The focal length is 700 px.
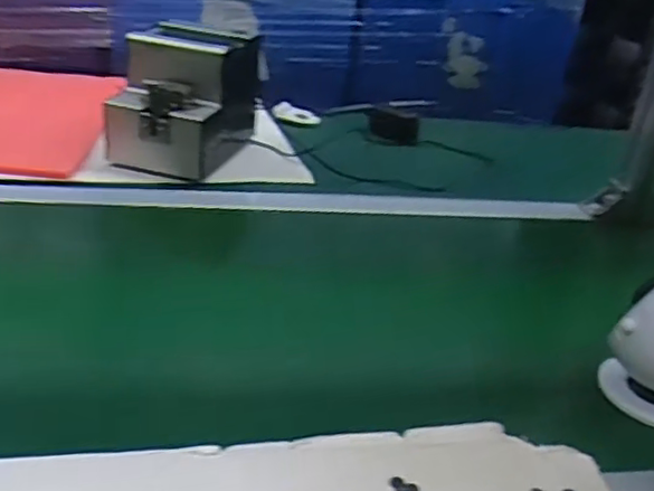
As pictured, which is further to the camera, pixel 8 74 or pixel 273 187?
pixel 8 74

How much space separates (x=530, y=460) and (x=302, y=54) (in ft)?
2.955

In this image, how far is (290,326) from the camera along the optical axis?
46.77 inches

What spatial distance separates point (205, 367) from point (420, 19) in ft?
2.392

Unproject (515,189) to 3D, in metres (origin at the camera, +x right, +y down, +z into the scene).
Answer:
(0.273, -0.081, 1.015)

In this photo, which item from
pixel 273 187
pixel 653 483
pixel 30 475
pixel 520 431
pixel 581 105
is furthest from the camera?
pixel 581 105

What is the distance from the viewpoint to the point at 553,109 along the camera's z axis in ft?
4.558

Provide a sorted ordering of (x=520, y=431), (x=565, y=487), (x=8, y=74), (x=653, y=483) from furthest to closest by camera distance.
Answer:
(x=8, y=74), (x=520, y=431), (x=653, y=483), (x=565, y=487)

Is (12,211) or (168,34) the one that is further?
(12,211)

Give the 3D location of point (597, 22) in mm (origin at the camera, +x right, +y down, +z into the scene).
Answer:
(569, -468, 1476)

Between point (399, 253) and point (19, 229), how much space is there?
64.2cm

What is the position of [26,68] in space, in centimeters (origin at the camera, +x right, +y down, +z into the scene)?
(-48.8, -28.6, 113.5)

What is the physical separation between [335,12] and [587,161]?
0.506 metres

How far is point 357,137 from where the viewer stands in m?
1.073

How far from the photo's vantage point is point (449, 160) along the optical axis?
105.2 centimetres

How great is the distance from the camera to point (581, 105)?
5.125 feet

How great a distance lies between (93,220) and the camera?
1.200m

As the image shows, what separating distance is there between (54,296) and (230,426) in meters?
0.377

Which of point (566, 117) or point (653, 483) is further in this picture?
point (566, 117)

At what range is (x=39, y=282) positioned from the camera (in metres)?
1.203

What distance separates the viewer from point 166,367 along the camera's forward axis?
1216 mm

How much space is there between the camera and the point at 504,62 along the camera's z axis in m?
1.306

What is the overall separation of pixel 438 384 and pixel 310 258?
292 mm
